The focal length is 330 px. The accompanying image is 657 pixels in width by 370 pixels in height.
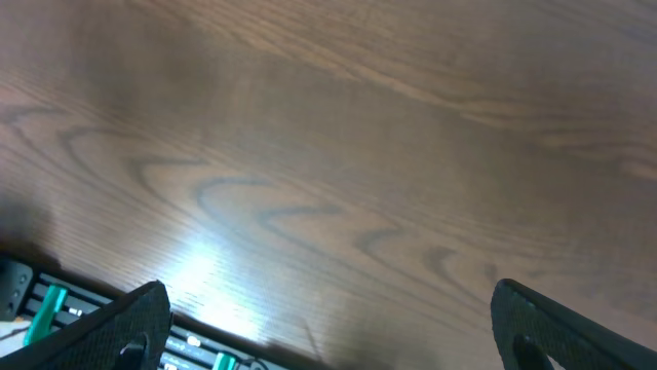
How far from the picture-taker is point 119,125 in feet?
1.541

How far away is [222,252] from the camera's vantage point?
44.7 cm

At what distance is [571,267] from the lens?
43.6 cm

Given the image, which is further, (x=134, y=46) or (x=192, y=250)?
(x=134, y=46)

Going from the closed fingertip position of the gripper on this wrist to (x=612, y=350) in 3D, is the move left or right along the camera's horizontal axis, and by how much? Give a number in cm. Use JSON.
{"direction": "right", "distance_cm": 5.0}

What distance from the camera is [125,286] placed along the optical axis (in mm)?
444

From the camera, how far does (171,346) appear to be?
0.415 meters

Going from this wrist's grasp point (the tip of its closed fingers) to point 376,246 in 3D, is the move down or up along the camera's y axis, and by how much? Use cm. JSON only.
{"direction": "down", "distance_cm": 4.8}

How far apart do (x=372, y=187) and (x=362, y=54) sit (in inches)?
7.52

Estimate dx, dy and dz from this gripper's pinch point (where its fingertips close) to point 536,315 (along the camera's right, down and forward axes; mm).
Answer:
(48, -5, -19)

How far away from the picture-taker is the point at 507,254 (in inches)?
17.29

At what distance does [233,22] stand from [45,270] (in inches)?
16.91

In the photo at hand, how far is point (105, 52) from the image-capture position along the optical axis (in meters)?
0.483

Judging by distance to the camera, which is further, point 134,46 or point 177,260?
point 134,46

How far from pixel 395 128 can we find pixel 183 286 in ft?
1.173

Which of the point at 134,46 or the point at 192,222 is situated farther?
the point at 134,46

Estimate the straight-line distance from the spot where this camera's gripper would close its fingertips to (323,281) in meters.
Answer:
0.358

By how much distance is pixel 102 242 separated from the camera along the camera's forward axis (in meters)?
0.451

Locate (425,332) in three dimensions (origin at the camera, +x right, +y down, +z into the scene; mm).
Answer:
(130, 193, 429)

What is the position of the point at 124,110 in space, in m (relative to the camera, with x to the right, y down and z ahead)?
(-0.287, -0.104, 0.472)

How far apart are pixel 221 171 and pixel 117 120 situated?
0.554 ft

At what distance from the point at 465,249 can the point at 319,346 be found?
23.0 cm

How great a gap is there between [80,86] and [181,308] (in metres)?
0.349

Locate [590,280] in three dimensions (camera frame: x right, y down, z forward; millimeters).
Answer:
(349, 127, 434)

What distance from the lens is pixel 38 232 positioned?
454 millimetres
